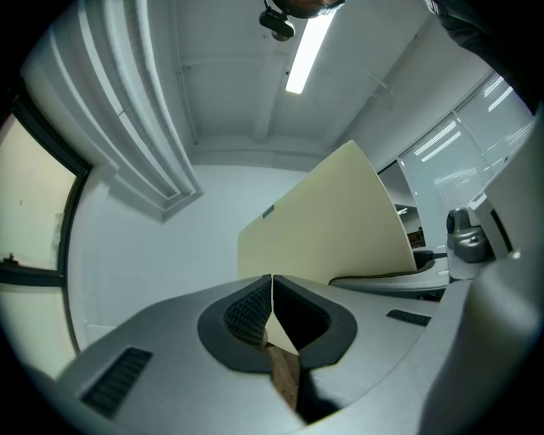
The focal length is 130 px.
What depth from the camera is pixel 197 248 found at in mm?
1404

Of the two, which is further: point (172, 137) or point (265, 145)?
point (265, 145)

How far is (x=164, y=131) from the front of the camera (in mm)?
673

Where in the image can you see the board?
(327, 229)

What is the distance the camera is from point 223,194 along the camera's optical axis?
172.0cm

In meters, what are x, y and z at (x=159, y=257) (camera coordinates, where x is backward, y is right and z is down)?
(-1.233, -1.399, 0.519)

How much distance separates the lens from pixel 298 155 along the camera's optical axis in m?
2.484

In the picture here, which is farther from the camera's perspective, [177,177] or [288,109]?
[288,109]

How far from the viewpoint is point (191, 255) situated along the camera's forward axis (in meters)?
1.359

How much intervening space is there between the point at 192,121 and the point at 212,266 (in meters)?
2.417

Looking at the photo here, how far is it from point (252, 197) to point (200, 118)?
1.804 metres

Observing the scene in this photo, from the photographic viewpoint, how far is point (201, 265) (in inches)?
53.20

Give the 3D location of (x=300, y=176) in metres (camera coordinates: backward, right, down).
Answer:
(-2.136, 0.473, -0.686)

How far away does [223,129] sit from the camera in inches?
83.66

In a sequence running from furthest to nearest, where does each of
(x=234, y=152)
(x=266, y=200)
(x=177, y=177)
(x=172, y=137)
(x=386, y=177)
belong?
1. (x=386, y=177)
2. (x=234, y=152)
3. (x=266, y=200)
4. (x=177, y=177)
5. (x=172, y=137)

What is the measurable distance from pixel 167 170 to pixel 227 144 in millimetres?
1401

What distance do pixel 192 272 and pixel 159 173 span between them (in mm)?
1220

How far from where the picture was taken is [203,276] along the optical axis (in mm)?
1312
